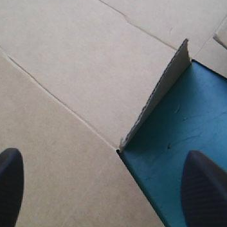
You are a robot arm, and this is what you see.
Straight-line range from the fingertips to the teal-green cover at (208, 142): 0.152 meters.
